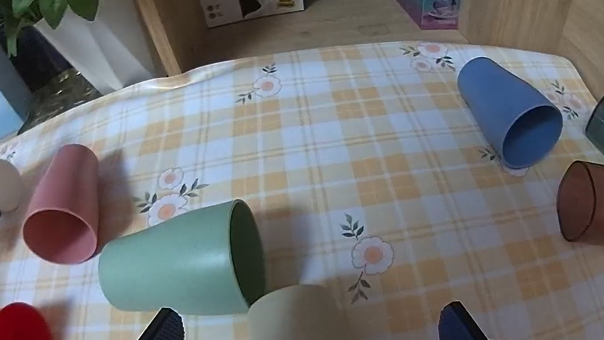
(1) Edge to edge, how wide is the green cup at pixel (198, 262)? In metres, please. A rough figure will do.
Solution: I'd put it at 0.06 metres.
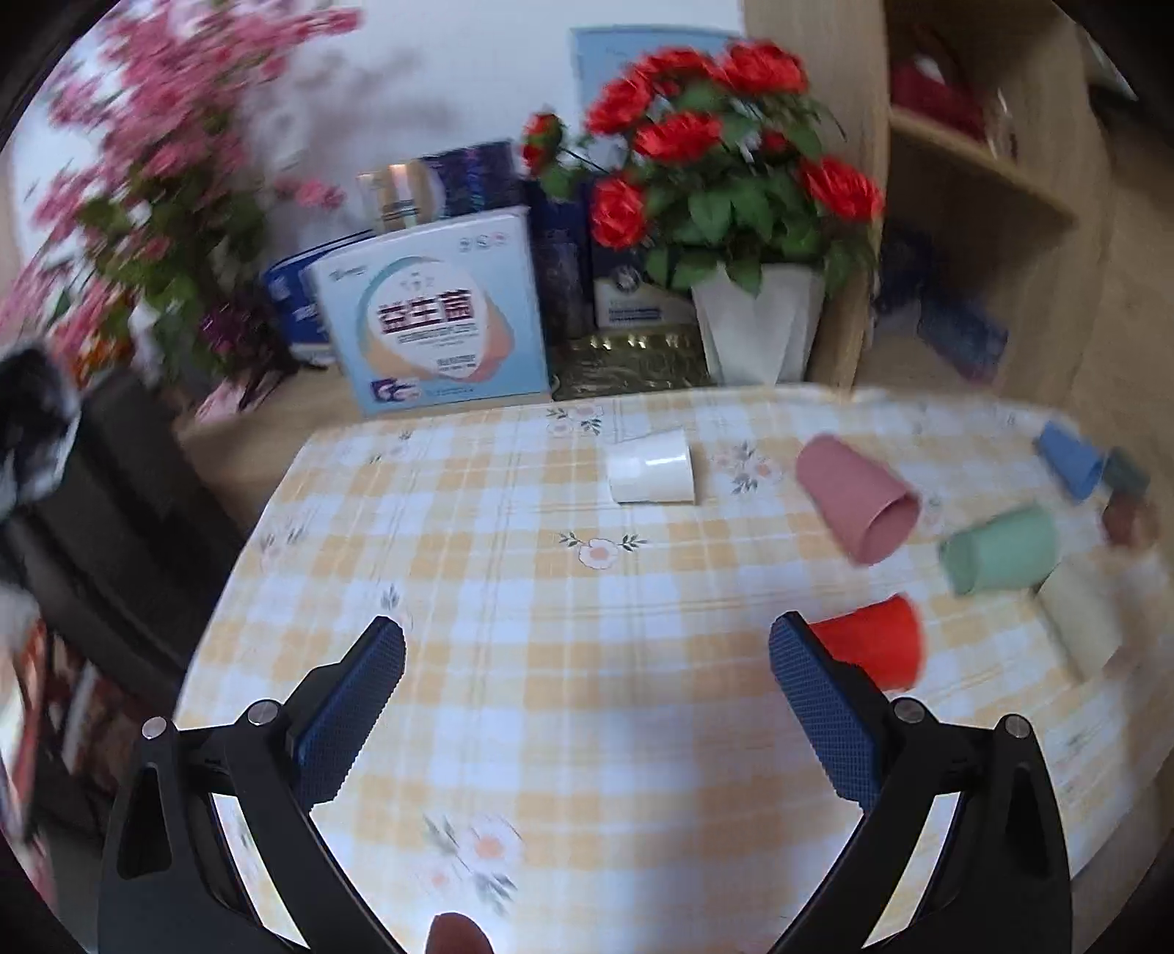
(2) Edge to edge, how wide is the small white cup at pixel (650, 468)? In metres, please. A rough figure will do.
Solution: I'd put it at 0.07 metres.
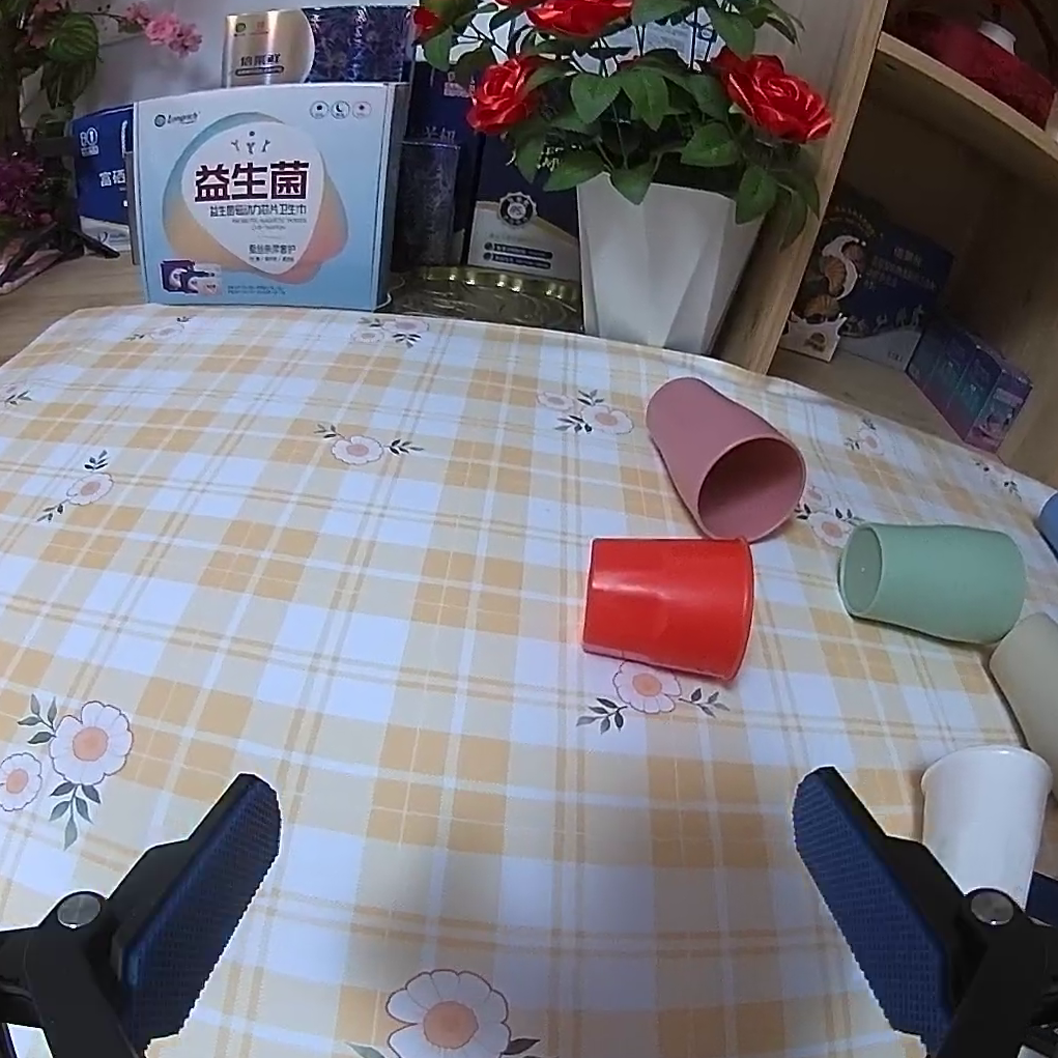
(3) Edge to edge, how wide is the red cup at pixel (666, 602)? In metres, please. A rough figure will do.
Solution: I'd put it at 0.07 metres.
